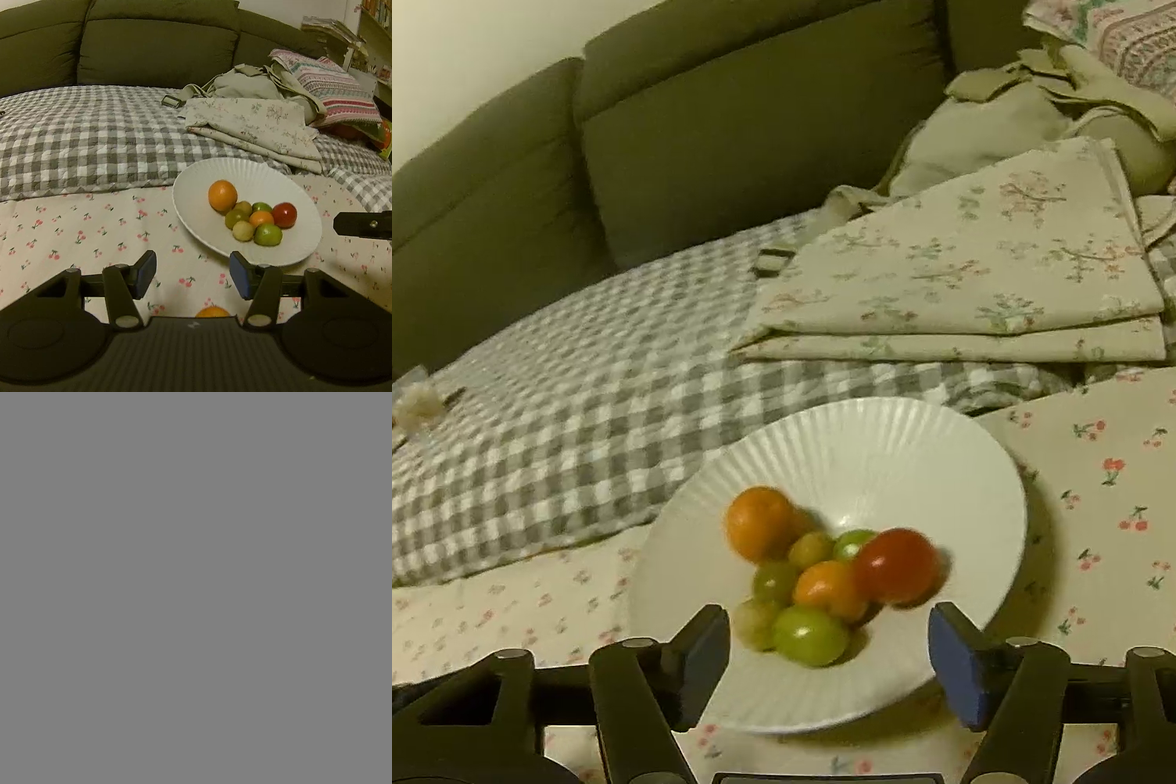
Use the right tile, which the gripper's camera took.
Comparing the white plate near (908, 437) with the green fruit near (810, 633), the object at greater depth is the white plate.
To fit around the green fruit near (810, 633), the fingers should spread 3.5 centimetres.
